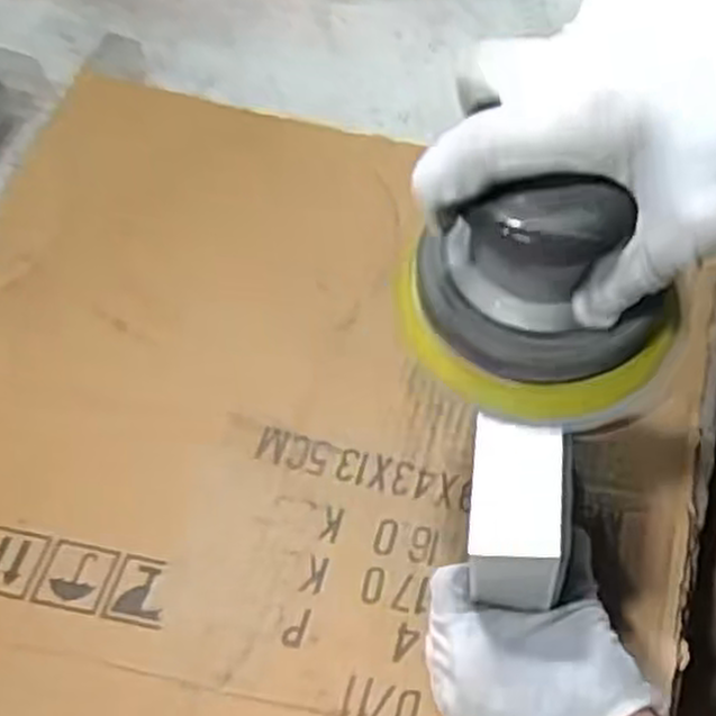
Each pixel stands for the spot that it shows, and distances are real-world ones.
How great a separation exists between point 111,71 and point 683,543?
0.489 meters

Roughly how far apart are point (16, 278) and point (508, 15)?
38.7cm

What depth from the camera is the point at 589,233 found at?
28.4cm

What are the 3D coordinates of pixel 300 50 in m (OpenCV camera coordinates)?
(-0.033, -0.210, 0.673)

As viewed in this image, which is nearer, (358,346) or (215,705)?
(215,705)

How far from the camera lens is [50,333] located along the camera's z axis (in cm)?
54.8

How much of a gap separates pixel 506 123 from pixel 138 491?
11.56 inches

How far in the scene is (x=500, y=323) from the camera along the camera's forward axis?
12.96 inches

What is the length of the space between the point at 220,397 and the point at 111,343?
73 mm

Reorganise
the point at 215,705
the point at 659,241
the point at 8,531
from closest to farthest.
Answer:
the point at 659,241 < the point at 215,705 < the point at 8,531

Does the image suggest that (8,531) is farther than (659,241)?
Yes

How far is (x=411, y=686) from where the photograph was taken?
1.345ft

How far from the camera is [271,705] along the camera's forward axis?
415mm

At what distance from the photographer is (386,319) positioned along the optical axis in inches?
20.66

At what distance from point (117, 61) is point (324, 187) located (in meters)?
0.188

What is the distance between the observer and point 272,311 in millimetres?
541

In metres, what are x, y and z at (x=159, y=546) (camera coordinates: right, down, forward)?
(-0.096, 0.096, 0.467)

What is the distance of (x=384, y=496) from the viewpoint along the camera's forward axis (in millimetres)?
468

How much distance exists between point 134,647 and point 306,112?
1.221 ft

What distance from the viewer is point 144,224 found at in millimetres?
582

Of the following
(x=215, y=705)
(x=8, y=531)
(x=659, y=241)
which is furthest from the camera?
(x=8, y=531)

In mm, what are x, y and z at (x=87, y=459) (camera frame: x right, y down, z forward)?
(-138, 56, 503)
